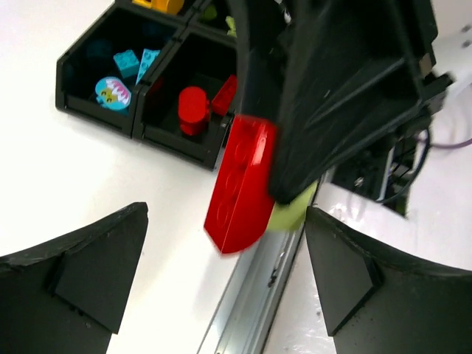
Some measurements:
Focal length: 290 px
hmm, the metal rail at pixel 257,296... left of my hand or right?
right

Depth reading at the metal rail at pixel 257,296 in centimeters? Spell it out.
thirty-five centimetres

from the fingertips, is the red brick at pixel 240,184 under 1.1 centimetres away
no

